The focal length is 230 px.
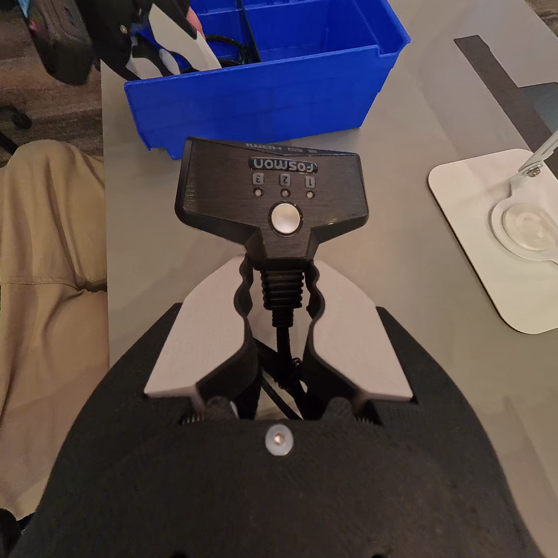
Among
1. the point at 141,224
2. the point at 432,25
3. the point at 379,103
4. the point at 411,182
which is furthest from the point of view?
the point at 432,25

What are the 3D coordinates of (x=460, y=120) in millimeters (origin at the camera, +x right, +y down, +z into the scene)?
(266, -232, 343)

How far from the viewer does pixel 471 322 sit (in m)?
0.255

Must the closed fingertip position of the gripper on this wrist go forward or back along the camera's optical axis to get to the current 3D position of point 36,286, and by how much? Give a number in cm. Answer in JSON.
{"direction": "forward", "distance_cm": 12.7}

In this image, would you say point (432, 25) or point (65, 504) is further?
point (432, 25)

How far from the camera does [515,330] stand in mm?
252

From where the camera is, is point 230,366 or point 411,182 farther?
point 411,182

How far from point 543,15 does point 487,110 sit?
242.3 centimetres

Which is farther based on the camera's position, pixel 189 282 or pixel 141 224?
pixel 141 224

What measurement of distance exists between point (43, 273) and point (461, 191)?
1.725 feet

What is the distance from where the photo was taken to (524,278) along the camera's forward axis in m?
0.267

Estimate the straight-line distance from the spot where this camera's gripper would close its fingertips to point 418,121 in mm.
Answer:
359

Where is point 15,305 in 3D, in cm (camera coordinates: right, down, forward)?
(-27.8, 2.8, 24.7)

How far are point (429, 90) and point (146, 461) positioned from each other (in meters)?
0.522

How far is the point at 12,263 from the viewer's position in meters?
0.256

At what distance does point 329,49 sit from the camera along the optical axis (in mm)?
371

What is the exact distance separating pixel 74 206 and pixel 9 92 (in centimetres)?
177.4

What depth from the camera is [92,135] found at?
120.3 cm

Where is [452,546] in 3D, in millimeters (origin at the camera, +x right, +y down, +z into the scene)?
(28, 43, 37)

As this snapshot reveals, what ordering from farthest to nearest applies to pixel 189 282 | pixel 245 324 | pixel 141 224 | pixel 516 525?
pixel 141 224 → pixel 189 282 → pixel 245 324 → pixel 516 525

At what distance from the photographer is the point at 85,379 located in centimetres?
25.5

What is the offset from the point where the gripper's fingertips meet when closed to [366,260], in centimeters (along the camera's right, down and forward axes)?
(10.3, -1.1, 13.1)

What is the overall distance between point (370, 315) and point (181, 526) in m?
0.075

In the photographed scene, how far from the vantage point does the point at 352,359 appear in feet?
0.232

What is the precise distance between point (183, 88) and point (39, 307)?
0.284m

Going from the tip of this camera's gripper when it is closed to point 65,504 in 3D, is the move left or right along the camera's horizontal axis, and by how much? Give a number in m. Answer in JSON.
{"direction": "left", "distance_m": 0.040}

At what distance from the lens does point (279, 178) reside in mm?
114
